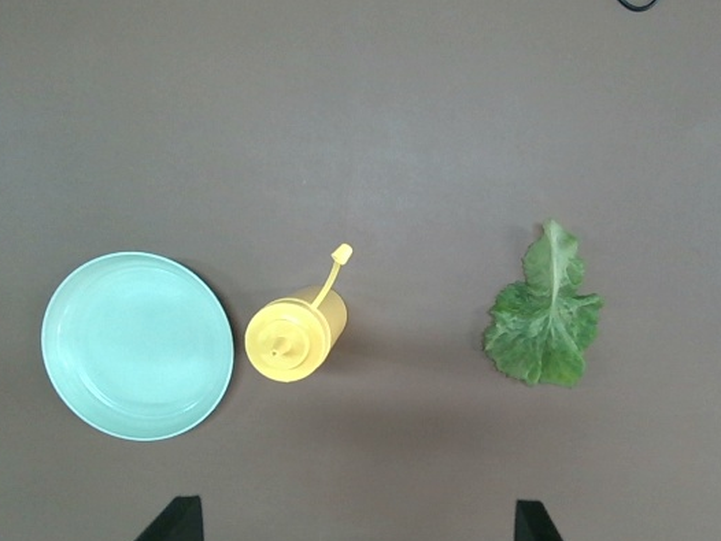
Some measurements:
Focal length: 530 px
**To correct an aim that landed on the ruffled green lettuce leaf when the yellow squeeze bottle at (295, 337) was the target, which way in the image should it move, left or right?**
left

**Suppose the yellow squeeze bottle at (295, 337) stays put and the ruffled green lettuce leaf gets nudged away from it. Seen from the camera, does the ruffled green lettuce leaf slide left or right?**
right

